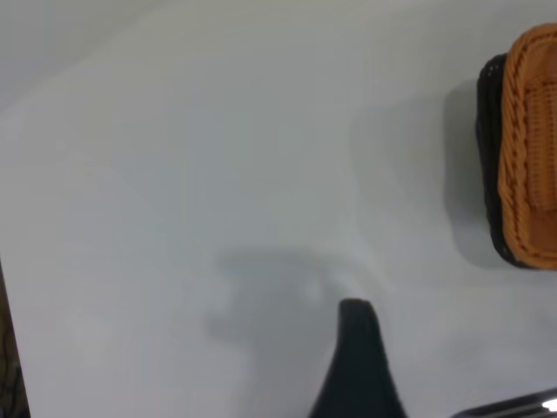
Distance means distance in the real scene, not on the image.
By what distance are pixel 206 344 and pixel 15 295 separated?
22.2 cm

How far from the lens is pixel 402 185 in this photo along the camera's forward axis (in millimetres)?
598

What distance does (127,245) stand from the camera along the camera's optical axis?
60.4 centimetres

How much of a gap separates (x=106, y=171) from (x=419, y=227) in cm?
36.0

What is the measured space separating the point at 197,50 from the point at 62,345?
1.207ft

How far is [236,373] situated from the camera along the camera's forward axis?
1.914 ft

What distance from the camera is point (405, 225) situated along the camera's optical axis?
59.3cm

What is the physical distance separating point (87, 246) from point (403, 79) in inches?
15.95

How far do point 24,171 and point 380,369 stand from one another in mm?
614

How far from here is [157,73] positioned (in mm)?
625

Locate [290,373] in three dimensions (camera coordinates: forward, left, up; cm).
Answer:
(58.1, -0.6, -17.2)

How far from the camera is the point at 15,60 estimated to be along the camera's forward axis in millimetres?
633

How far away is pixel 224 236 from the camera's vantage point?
1.969 ft

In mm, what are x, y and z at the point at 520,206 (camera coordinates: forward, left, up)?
(469, -205, 7)

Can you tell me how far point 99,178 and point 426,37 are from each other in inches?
16.05

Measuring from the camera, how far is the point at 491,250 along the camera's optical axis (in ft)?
1.924

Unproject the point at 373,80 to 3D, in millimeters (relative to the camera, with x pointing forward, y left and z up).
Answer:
(613, -102, 155)

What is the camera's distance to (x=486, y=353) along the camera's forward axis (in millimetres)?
575
